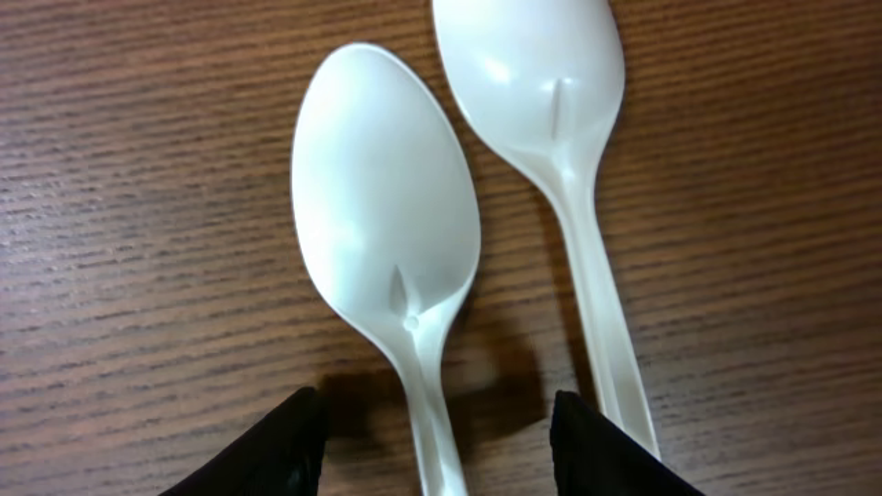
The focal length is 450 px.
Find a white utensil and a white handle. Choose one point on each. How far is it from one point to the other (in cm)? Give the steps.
White utensil: pixel (387, 221), depth ≈ 9.3 cm
White handle: pixel (616, 380), depth ≈ 10.3 cm
Difference across the image ≈ 6.3 cm
Depth difference = 10.3 − 9.3 = 1.0 cm
Distance = √(difference across the image² + depth difference²) = √(6.3² + 1.0²) = 6.4 cm
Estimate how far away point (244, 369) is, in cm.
9.6
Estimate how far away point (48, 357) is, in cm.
9.2
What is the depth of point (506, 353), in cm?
10.1
